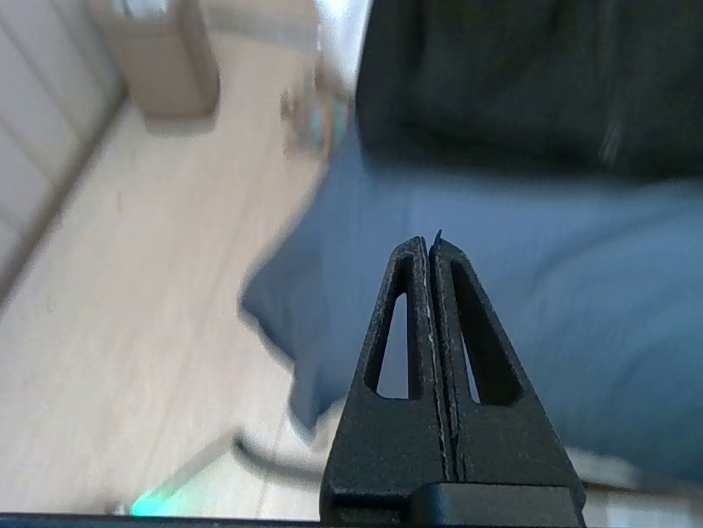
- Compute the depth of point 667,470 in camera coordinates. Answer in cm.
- 36.9 cm.
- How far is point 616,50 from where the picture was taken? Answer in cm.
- 39.5 cm.
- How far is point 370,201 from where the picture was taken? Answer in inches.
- 14.6 in.
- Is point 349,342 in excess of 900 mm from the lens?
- No.
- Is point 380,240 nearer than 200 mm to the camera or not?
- No.
